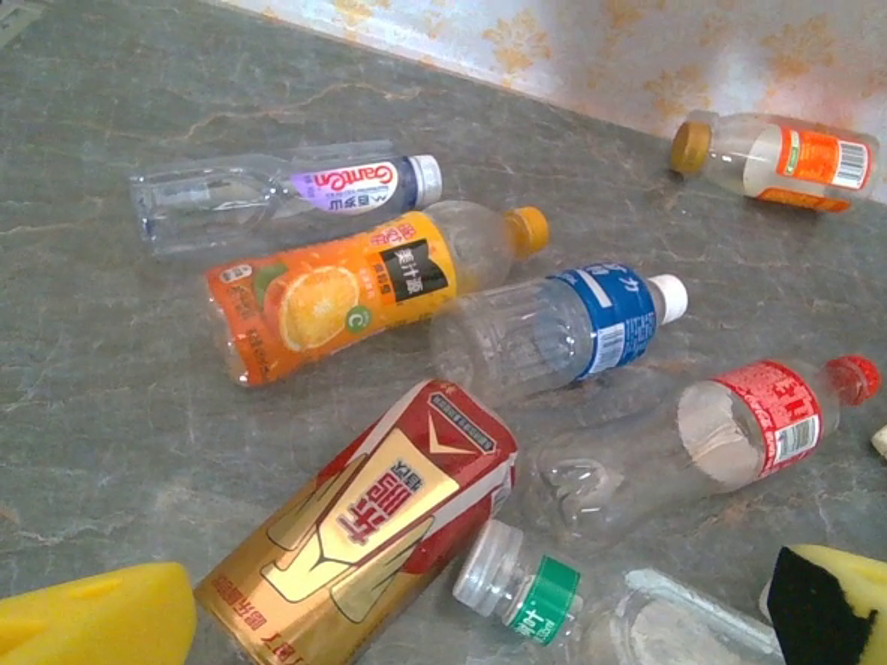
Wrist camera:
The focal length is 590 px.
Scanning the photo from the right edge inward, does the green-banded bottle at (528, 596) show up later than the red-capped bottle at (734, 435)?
yes

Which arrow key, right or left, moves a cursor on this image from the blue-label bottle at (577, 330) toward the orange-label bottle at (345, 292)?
left

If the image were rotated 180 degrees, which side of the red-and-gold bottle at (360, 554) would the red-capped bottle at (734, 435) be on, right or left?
left

